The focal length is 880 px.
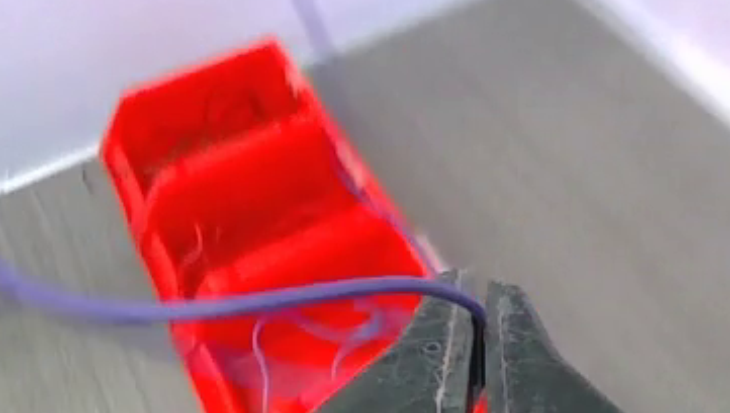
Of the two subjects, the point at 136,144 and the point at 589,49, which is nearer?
the point at 136,144

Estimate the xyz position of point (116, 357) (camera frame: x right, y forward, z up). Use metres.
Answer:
(-0.185, 0.699, -0.114)

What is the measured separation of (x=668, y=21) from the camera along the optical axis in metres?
0.833

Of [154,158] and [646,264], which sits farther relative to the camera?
[154,158]

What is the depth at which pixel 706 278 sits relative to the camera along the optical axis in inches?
25.83

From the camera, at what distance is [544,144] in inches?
30.73

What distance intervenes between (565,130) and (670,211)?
132 mm

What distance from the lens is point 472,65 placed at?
871 millimetres

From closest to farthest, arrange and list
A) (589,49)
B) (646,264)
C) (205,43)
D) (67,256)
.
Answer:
(646,264) < (67,256) < (589,49) < (205,43)

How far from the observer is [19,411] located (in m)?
0.680

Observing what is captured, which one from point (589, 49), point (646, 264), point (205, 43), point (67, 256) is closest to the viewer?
point (646, 264)

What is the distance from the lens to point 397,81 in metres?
0.871

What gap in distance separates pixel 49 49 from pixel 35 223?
17.2cm

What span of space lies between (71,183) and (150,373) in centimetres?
23.5

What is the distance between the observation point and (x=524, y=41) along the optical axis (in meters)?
0.886

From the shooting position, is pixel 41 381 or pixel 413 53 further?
pixel 413 53

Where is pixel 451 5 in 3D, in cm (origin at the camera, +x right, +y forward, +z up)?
(9.6, 94.2, 21.8)

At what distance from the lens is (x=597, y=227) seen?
709 millimetres

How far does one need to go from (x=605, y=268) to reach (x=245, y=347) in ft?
0.930

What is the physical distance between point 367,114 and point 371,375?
0.752 metres

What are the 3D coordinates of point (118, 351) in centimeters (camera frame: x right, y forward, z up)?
(-18.4, 70.3, -11.0)

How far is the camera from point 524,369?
0.099 m

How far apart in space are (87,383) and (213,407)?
130mm
